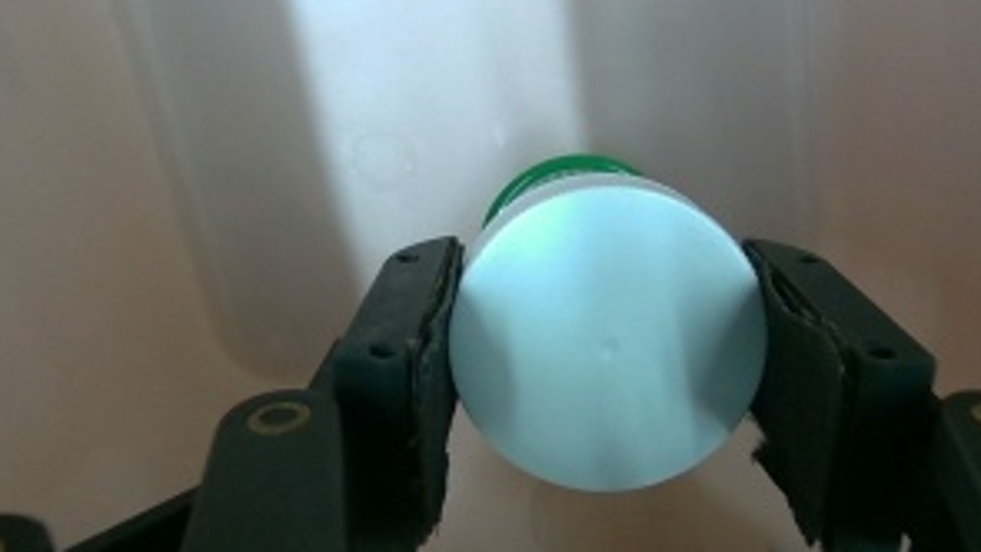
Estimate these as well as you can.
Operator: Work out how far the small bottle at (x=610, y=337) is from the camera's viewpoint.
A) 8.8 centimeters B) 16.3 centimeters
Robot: A
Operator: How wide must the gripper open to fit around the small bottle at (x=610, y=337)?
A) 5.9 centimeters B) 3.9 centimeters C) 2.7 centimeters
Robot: B
